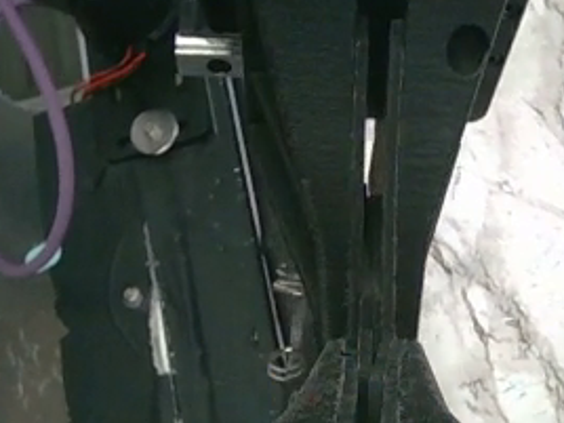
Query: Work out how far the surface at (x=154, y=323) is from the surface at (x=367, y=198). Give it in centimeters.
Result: About 34.4 centimeters.
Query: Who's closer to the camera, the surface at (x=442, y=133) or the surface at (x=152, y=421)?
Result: Pretty sure it's the surface at (x=442, y=133).
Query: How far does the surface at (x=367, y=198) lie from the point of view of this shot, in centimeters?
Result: Roughly 16.0 centimeters from the viewpoint.
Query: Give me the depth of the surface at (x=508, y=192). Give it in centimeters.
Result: Close to 45.2 centimeters.
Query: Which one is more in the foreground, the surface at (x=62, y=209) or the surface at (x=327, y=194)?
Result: The surface at (x=327, y=194), by the look of it.
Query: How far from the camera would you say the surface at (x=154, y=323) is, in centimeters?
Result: Its depth is about 48.5 centimeters.
